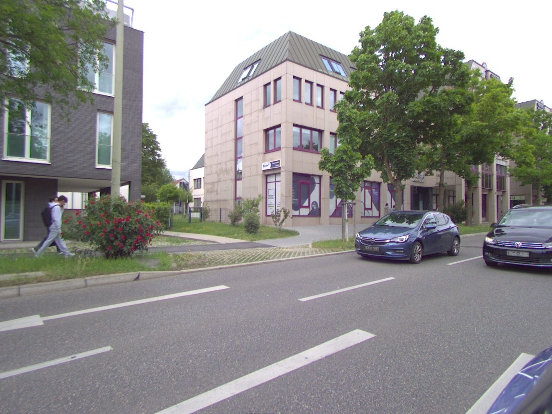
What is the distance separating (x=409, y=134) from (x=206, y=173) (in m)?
19.9

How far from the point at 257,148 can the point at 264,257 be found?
1705cm

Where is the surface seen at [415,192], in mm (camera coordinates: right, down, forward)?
(13031, -1300, 33049)

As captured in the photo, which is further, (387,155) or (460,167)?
(460,167)

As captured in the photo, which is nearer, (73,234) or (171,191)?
(73,234)

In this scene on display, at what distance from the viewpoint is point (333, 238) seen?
15.8 metres

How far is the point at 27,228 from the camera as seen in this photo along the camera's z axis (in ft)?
49.6

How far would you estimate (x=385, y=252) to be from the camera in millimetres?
9923

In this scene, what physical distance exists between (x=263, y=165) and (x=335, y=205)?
6492 mm

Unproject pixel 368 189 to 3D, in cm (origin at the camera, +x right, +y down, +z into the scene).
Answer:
(779, -140, 2958)

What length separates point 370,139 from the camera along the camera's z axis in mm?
19413

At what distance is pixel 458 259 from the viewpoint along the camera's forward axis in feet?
34.0

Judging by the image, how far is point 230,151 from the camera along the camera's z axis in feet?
95.0

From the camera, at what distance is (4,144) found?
13660mm

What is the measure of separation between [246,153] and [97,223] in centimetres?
2029

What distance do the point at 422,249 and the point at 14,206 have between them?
668 inches

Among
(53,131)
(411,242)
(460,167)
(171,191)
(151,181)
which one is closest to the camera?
(411,242)

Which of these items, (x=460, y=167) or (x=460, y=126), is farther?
(x=460, y=167)

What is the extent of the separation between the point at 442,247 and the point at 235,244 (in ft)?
25.3

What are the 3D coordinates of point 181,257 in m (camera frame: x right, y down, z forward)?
(-2.64, 1.35, 9.48)

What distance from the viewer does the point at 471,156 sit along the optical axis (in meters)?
25.0

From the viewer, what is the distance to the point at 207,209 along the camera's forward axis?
28909mm

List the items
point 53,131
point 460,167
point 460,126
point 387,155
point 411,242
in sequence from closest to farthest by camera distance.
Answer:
point 411,242 < point 53,131 < point 387,155 < point 460,126 < point 460,167
